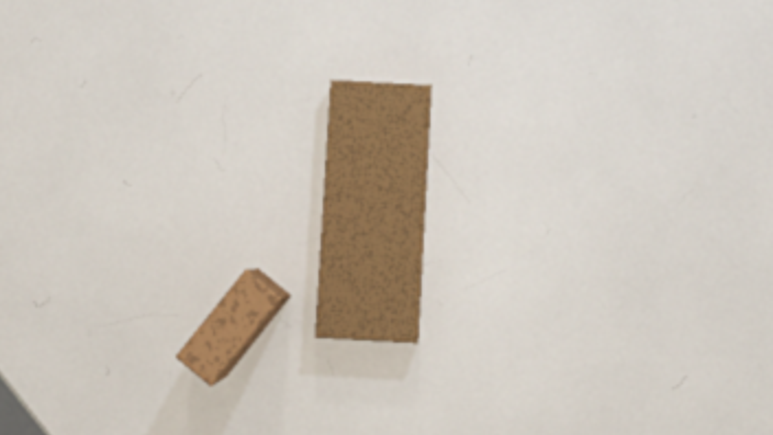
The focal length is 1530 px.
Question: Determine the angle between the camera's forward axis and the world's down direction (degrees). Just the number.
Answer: 2

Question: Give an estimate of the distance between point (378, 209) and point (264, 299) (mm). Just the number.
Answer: 67

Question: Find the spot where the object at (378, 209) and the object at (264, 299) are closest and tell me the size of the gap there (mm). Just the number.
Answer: 11

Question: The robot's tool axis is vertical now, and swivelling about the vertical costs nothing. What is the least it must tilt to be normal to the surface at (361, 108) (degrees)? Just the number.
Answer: 0

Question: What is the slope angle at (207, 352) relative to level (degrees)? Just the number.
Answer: 0

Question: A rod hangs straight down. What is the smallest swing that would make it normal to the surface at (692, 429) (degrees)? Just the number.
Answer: 0

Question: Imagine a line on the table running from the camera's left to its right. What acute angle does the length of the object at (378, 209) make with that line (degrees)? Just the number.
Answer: 87

